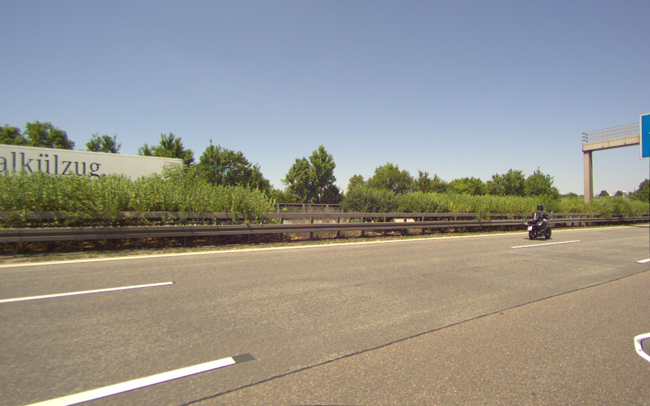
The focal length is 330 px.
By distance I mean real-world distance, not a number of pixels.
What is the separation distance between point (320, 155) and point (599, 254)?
31.8 m

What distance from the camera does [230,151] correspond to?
3324cm

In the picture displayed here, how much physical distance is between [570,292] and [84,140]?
33022 mm

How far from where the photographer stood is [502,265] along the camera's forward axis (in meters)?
8.11

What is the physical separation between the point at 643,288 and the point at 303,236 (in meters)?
9.27

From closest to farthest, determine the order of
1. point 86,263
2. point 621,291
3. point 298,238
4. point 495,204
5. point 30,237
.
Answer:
point 621,291 < point 86,263 < point 30,237 < point 298,238 < point 495,204

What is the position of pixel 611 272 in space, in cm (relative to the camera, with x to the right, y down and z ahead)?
(646, 147, 757)

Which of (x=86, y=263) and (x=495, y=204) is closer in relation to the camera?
(x=86, y=263)

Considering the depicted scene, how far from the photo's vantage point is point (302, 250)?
9811 mm

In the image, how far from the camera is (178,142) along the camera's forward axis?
31.5 meters

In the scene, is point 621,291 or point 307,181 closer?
point 621,291

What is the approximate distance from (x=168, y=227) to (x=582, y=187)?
34774 millimetres

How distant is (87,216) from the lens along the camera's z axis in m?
10.1

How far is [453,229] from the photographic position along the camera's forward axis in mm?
17418

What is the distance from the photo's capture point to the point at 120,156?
1917 cm

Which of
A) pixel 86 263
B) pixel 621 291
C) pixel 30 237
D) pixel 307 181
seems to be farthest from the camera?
pixel 307 181

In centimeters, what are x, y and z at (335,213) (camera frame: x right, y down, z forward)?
(33, 33, 1419)

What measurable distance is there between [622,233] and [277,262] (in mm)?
20210

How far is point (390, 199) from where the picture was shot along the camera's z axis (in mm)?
16513

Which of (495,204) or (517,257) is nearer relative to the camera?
(517,257)

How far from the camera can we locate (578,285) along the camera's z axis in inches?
245

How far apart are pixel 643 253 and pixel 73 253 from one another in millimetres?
16482

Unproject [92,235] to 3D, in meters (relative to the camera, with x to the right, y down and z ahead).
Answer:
(-7.02, 0.88, 9.94)
